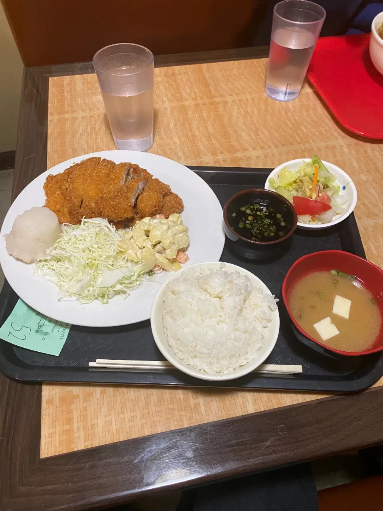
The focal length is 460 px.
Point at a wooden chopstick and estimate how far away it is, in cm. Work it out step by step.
Location: (168, 366)
Edges: (89, 363), (300, 369)
Apparent size = √((300 - 89)² + (369 - 363)²) = 211 px
Actual size ≈ 20.0 cm
Depth = focal length × actual size / apparent size = 460 × 20.0 / 211 = 43.6 cm
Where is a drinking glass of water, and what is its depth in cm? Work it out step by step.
Location: (127, 93)
Edges: (119, 44), (136, 150)
Apparent size = √((136 - 119)² + (150 - 44)²) = 107 px
Actual size ≈ 13.4 cm
Depth = focal length × actual size / apparent size = 460 × 13.4 / 107 = 57.6 cm
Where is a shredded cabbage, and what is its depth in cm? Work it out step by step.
Location: (89, 263)
Edges: (48, 253), (147, 276)
Apparent size = √((147 - 48)² + (276 - 253)²) = 102 px
Actual size ≈ 11.0 cm
Depth = focal length × actual size / apparent size = 460 × 11.0 / 102 = 49.6 cm
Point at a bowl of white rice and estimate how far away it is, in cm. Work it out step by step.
Location: (215, 321)
Edges: (151, 309), (278, 331)
Apparent size = √((278 - 151)² + (331 - 309)²) = 129 px
Actual size ≈ 12.1 cm
Depth = focal length × actual size / apparent size = 460 × 12.1 / 129 = 43.1 cm
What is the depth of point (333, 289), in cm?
47.9
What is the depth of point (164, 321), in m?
0.44
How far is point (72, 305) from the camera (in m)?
0.46
